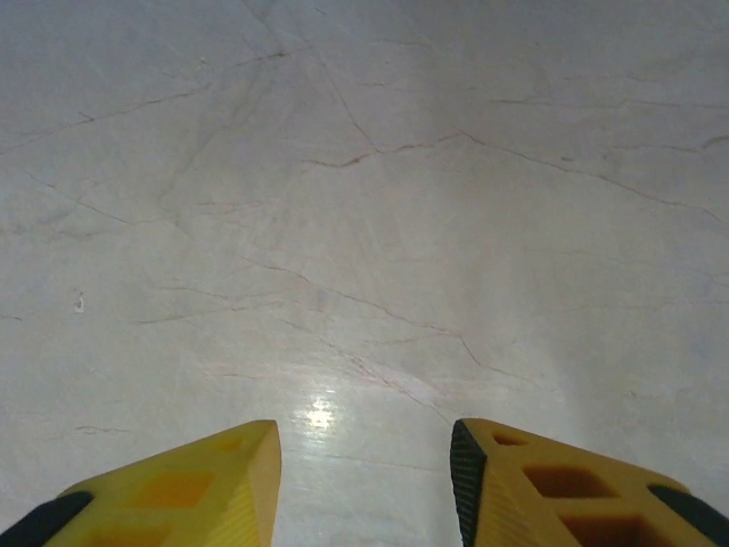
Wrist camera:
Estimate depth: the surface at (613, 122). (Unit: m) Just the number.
0.172
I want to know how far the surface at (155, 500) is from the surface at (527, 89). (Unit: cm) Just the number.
18.0
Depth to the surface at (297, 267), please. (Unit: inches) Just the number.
8.1
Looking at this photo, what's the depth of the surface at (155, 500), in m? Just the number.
0.068
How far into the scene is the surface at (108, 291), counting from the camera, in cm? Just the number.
22.4
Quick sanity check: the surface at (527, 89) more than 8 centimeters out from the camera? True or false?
true
